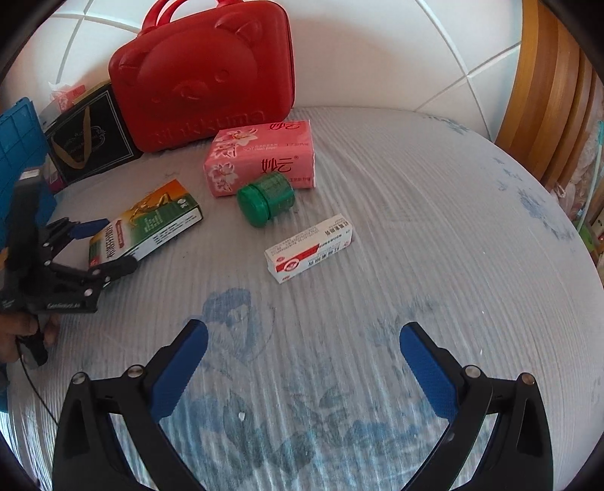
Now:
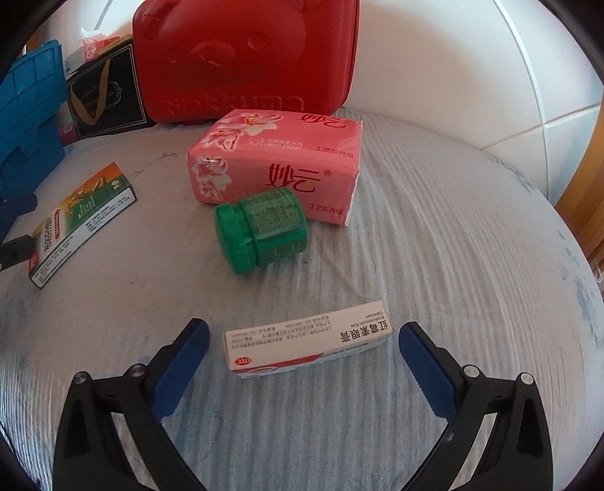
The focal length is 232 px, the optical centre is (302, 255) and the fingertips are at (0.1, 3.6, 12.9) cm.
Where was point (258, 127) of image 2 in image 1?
[245, 139]
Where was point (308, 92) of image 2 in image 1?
[266, 105]
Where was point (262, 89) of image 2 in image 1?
[231, 110]
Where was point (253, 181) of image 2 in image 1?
[252, 173]
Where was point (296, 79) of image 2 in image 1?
[255, 98]
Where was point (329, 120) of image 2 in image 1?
[288, 125]
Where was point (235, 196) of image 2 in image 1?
[241, 185]
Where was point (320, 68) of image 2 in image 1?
[271, 86]
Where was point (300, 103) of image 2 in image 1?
[261, 115]
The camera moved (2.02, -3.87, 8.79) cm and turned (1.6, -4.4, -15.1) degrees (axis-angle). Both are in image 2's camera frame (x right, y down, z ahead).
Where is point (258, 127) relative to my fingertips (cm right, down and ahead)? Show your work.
Same point in image 1: (245, 139)
Lens distortion: large, but it mostly cancels out here
Corrected for the turn = (245, 139) rotated by (-1.6, 4.4, 15.1) degrees = (294, 140)
Parallax in x = 294 - 258 = 36 px
Pixels from centre = 294 - 302 = -8 px
Depth = (focal length * move right - pixels from centre * move ahead) / parallax = (232 * 2.02 - (-8) * 8.79) / 36 = (468.64 - (-70.32)) / 36 = 538.96 / 36 = 15.0 cm
Right of the camera ≈ -3.2 cm
Down from the camera ≈ -9.5 cm
Offset = (right, down, depth) - fingertips = (-3.2, -9.5, 15.0) - (0.1, 3.6, 12.9) = (-3.3, -13.1, 2.1) cm
Between the fingers? no
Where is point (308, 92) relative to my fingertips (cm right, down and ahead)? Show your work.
Same point in image 1: (266, 105)
Lens distortion: too large to triangulate
Depth ≈ 21.0 cm
Right of the camera ≈ 0.7 cm
Down from the camera ≈ -18.0 cm
Offset = (right, down, depth) - fingertips = (0.7, -18.0, 21.0) - (0.1, 3.6, 12.9) = (0.6, -21.6, 8.1) cm
Between the fingers? no
